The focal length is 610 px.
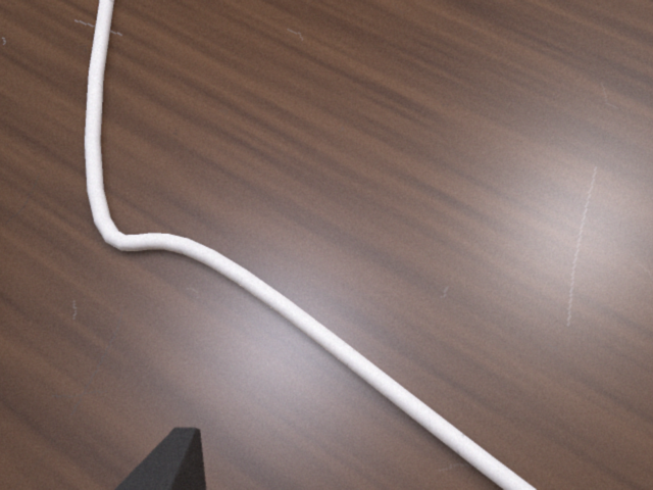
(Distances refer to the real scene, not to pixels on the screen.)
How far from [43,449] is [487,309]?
0.422 ft

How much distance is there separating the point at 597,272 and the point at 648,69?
0.08 m

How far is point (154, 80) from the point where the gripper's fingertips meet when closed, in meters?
0.18

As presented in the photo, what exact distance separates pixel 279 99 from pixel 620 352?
13.5 centimetres

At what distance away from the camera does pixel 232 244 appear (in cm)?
19.0

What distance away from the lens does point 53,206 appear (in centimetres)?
20.2

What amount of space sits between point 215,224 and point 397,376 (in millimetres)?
74

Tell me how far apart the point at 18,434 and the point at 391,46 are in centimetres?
16.9

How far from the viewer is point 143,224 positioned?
0.20 meters

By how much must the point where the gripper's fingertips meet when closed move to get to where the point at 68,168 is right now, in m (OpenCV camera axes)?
(-0.112, -0.059, 0.114)

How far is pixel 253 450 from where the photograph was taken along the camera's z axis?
0.537 ft

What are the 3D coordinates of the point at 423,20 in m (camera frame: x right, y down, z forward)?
(0.035, -0.081, 0.218)

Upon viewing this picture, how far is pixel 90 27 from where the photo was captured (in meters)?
0.23

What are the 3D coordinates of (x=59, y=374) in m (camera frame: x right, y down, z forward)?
(-0.076, 0.037, 0.179)

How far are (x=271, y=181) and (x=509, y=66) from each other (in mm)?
91

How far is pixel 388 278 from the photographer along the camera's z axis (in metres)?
0.18

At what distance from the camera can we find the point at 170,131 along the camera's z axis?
21.0cm

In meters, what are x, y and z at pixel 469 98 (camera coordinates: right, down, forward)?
(0.048, -0.049, 0.202)

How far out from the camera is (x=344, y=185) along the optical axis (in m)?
0.19

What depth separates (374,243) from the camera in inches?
7.25
